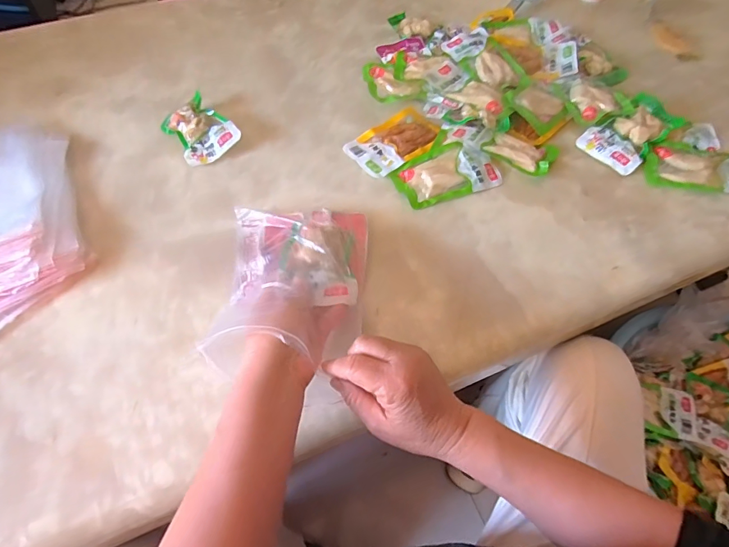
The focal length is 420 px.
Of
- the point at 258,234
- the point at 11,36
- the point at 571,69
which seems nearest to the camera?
the point at 258,234

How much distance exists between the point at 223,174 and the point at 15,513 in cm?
40.5

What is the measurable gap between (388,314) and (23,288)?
38.7 cm

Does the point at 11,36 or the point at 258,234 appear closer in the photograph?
the point at 258,234

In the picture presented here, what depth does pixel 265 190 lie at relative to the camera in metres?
0.545

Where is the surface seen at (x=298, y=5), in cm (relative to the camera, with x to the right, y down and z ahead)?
(-12.3, -49.8, 78.0)

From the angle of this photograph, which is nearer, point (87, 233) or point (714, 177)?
point (87, 233)

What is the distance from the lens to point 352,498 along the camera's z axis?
51.63 inches

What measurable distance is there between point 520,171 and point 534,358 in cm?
24.6

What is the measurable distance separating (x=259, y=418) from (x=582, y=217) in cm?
43.7

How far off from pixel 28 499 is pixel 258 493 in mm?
222

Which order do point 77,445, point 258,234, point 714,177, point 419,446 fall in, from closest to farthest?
point 419,446, point 77,445, point 258,234, point 714,177

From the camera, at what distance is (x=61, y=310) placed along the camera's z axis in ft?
1.478

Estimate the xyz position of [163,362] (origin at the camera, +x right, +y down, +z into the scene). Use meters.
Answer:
(-0.201, 0.089, 0.419)

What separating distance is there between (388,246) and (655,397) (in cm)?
57.3

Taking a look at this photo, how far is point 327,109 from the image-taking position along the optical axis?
62.6cm

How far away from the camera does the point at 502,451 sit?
12.70 inches

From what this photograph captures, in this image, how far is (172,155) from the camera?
0.572 metres

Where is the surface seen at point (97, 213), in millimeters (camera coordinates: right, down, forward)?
(-327, -73, 515)

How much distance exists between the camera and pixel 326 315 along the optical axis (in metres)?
0.390

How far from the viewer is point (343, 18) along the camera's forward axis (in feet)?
2.493

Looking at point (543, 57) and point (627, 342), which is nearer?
point (543, 57)

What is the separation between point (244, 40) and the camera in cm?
72.1
